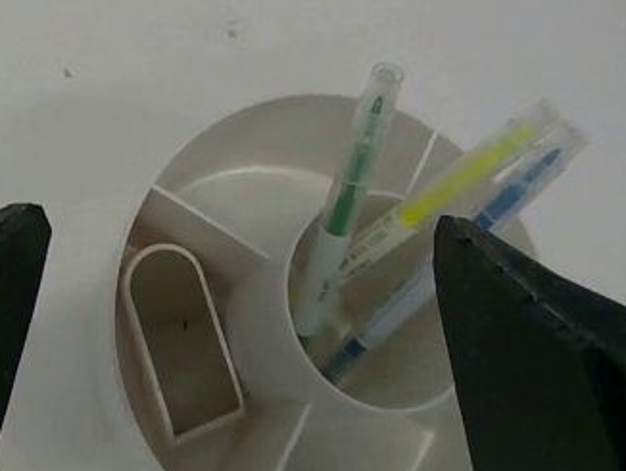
- The gripper tips — how far from the light-blue pen in centimeters?
- 9.2 cm.
